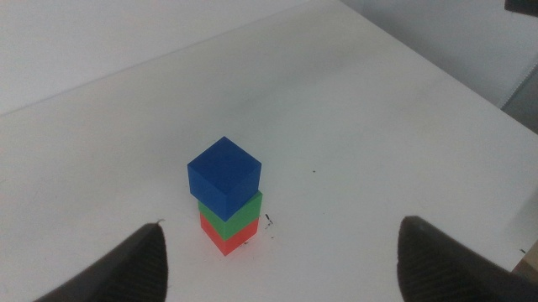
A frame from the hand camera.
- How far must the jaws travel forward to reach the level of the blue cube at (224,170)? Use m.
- approximately 0.24 metres
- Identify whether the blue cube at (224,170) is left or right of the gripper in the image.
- left
